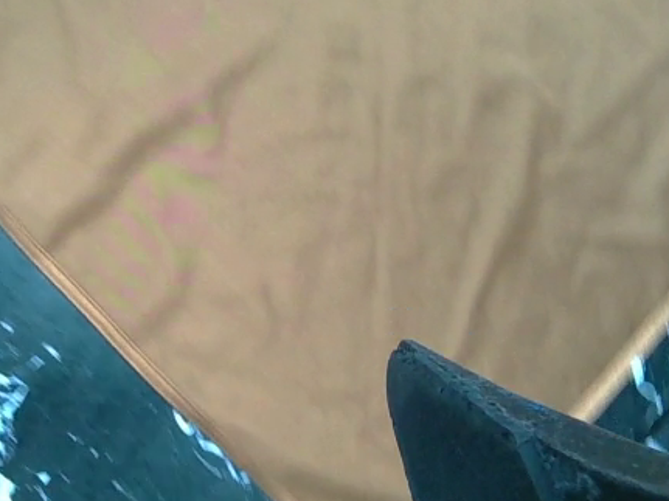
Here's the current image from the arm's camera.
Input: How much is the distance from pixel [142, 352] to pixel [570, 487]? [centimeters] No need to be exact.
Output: 24 cm
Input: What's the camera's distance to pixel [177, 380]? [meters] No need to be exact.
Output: 0.30 m
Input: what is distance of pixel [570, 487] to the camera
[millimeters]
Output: 84 mm
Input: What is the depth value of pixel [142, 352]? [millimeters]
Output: 296 mm
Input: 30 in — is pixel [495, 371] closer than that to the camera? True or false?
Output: true
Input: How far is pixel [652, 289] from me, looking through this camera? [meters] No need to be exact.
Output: 0.38 m
